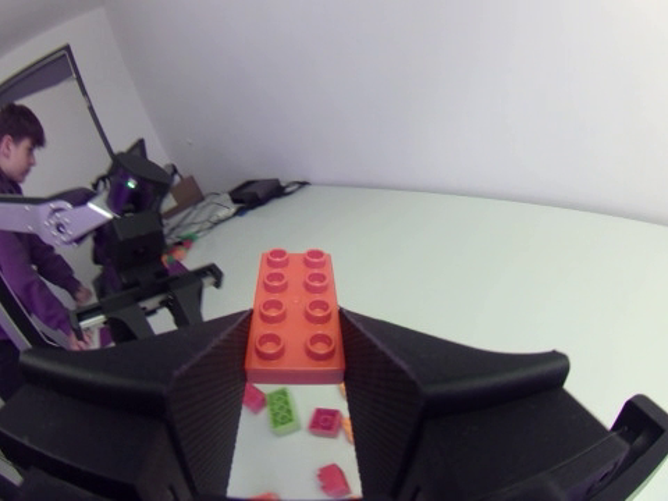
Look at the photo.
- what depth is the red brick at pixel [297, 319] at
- around 4.3 in
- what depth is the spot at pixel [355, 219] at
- around 31.5 in
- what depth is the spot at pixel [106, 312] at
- around 8.2 in
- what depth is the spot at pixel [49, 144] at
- around 64.8 in
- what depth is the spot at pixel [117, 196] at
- around 10.0 in
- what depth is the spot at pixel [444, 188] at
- around 29.8 in
